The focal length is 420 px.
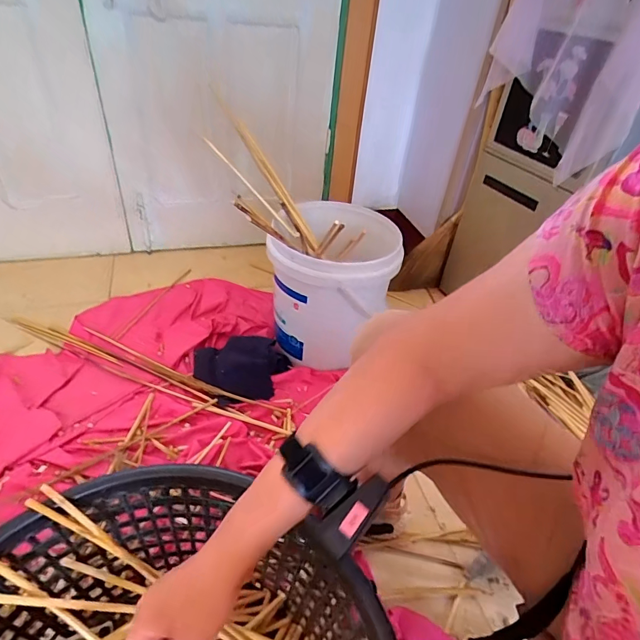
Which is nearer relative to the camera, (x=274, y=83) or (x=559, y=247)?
(x=559, y=247)

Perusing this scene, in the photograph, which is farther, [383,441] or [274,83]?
[274,83]

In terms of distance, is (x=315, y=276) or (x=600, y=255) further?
(x=315, y=276)

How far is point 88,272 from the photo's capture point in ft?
3.819

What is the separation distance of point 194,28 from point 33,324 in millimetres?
804

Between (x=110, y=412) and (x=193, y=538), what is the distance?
39.9 cm

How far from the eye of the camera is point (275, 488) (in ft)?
1.143

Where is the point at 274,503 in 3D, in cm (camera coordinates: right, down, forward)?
(-3.8, 15.1, 34.7)

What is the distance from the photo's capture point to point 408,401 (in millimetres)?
337

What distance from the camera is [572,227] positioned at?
226 mm

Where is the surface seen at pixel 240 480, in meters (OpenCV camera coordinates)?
(-0.098, 0.196, 0.515)

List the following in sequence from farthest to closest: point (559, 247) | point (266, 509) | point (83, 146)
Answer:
point (83, 146), point (266, 509), point (559, 247)

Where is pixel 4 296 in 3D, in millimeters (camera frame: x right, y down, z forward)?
(-793, -59, 1062)

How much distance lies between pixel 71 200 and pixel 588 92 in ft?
4.321

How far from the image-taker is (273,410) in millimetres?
880

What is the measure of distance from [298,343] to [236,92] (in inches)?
34.18

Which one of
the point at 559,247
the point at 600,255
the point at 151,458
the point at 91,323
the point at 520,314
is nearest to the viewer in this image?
the point at 600,255

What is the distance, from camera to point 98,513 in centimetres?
51.0

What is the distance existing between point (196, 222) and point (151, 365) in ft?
1.707

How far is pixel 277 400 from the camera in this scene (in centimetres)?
91.6

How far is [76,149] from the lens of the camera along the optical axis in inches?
45.37

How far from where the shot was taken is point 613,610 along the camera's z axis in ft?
0.858

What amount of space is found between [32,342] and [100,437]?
1.194 feet
